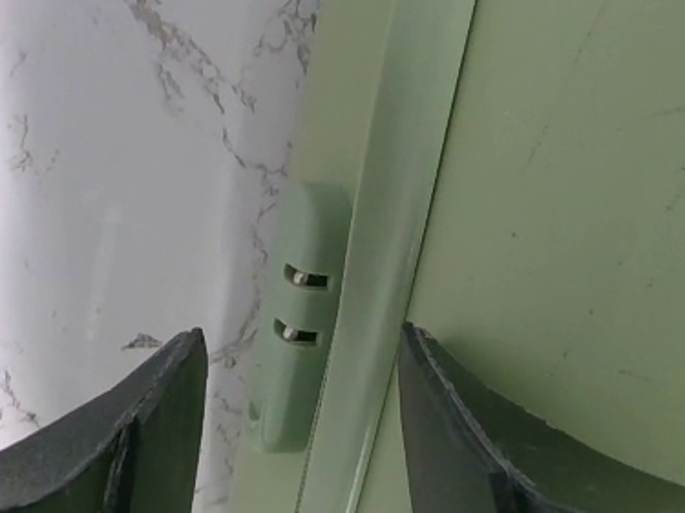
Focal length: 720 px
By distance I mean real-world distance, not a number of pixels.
What is the distance between pixel column 256, row 17 and pixel column 656, row 358, measured point to point? A rough figure will do.
8 in.
I'd like to know which is nearer the camera: pixel column 656, row 358 or pixel column 114, row 104.
Pixel column 656, row 358.
So is pixel column 256, row 17 further from the camera than 20 in, would you say? (yes/no)
No.
Depth to pixel column 227, row 123, please. A rough figure will do.
10 in.
nearer the camera? pixel column 424, row 196 or pixel column 558, row 66
Pixel column 558, row 66.
